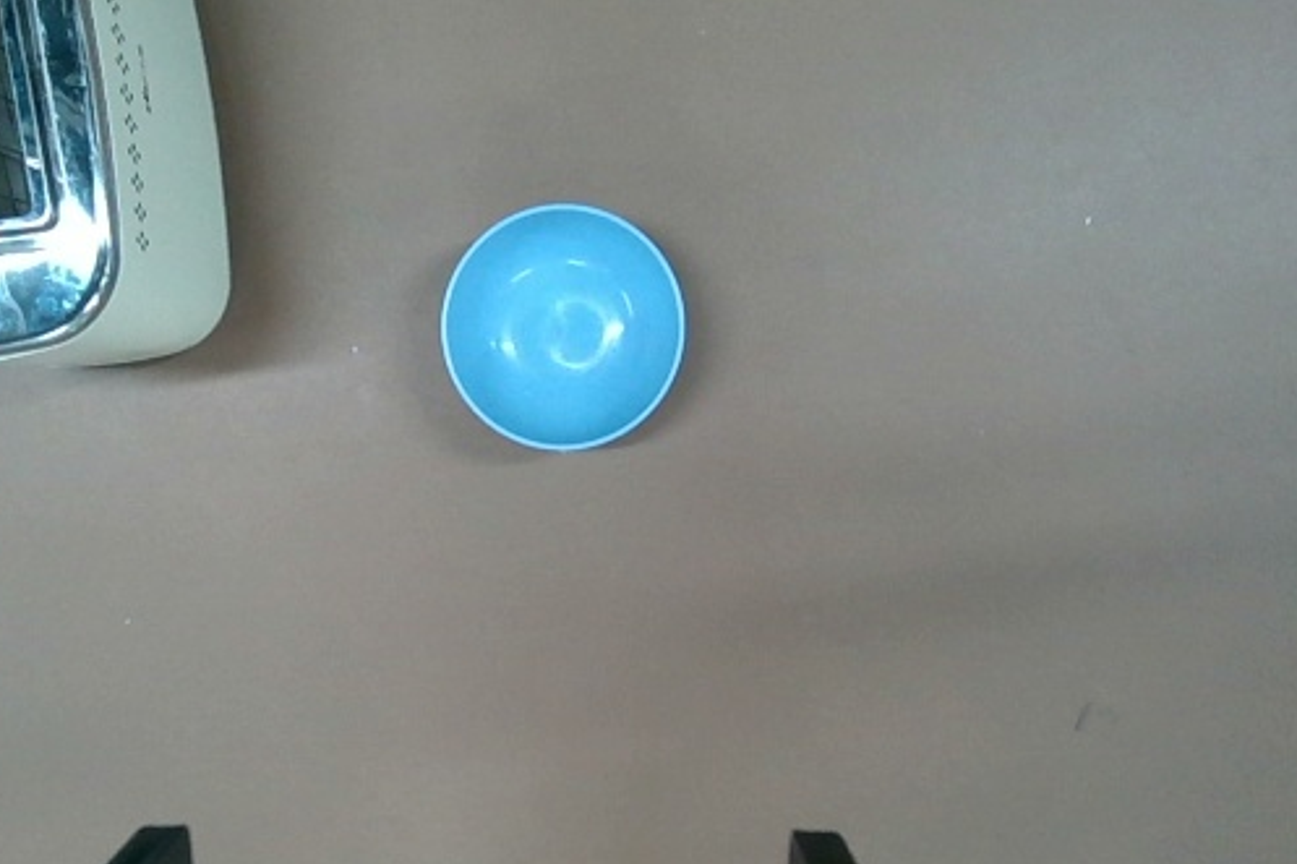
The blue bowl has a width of 13.8 centimeters.
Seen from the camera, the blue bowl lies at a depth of 59.6 centimeters.
